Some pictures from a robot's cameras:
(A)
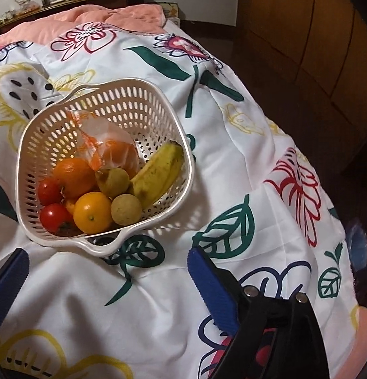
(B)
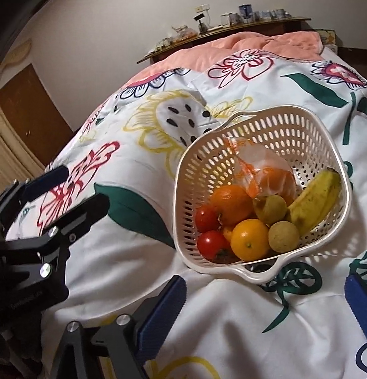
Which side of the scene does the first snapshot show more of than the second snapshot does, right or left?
right
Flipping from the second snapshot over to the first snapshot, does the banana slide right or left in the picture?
left
